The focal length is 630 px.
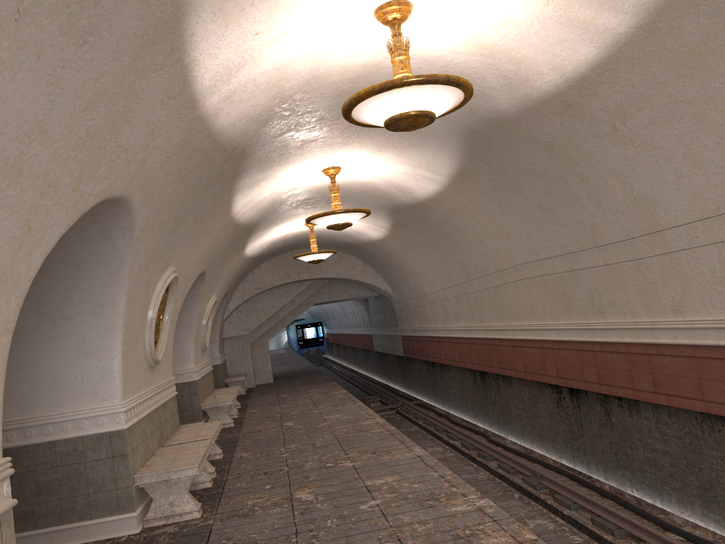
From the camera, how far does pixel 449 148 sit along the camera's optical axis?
26.7 ft

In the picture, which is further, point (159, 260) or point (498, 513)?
point (159, 260)

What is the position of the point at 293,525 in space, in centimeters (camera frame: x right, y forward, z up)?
(-60, 545, -220)

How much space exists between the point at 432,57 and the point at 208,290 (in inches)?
309

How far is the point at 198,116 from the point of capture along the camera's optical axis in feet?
16.4

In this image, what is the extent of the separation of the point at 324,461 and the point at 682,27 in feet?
19.6

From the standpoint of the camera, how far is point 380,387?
78.2ft

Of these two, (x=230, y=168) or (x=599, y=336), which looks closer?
(x=230, y=168)

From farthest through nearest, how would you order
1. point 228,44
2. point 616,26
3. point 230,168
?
point 230,168 > point 616,26 > point 228,44

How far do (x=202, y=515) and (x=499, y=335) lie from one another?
6.77 m

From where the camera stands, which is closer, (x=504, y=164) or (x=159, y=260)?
(x=159, y=260)

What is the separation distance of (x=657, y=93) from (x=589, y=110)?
31.1 inches

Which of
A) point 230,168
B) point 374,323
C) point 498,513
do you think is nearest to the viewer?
point 498,513

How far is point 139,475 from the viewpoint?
19.8 feet

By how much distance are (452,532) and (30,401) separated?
13.3ft

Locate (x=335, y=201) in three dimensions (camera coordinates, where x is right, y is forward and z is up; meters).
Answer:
(-0.40, 9.49, 1.06)

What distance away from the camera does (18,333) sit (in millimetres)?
5828

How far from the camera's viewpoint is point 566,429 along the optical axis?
9510mm

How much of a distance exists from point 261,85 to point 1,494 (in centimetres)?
360

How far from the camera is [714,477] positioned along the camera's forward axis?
6364 millimetres

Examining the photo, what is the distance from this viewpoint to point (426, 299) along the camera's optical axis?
15.9m

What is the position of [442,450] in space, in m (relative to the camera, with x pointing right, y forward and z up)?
(1.60, 12.51, -3.56)

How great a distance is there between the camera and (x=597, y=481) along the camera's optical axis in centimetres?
864
